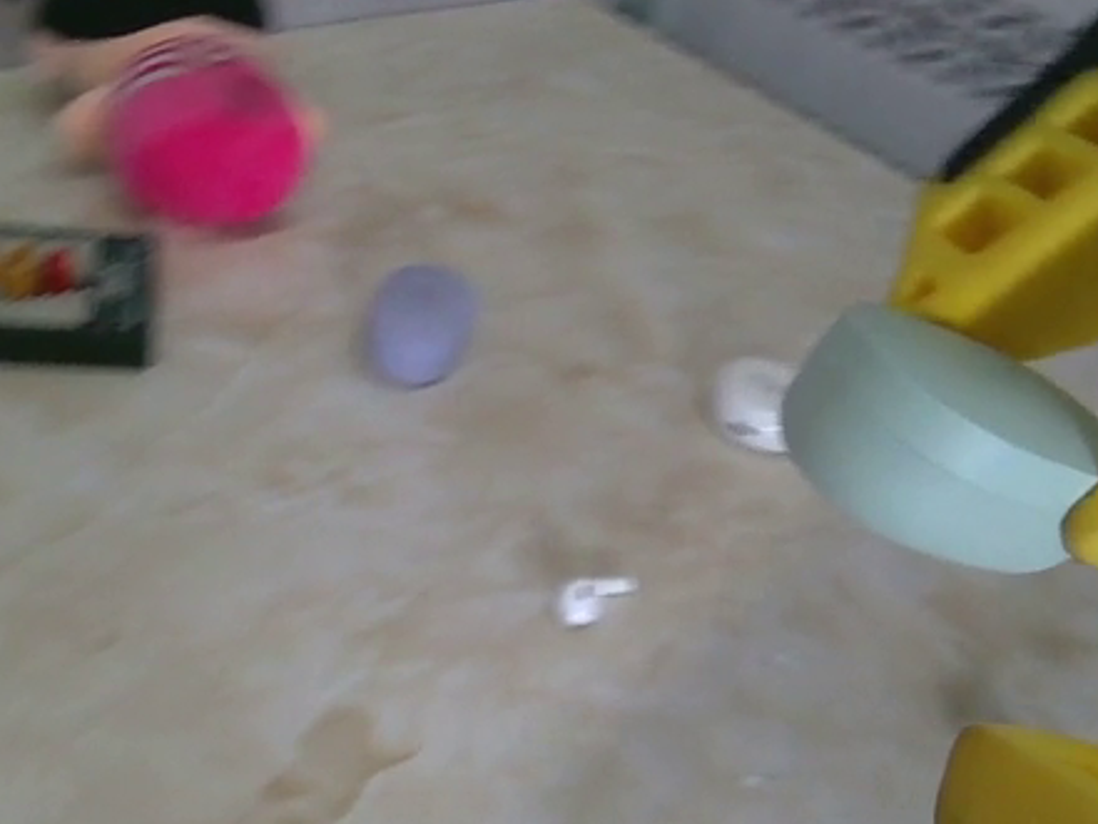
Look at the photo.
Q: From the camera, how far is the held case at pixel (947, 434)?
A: It's 137 millimeters away.
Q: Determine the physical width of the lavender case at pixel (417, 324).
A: It's about 45 millimeters across.
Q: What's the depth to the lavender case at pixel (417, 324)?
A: About 392 millimeters.
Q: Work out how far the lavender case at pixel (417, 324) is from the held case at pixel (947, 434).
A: Close to 270 millimeters.
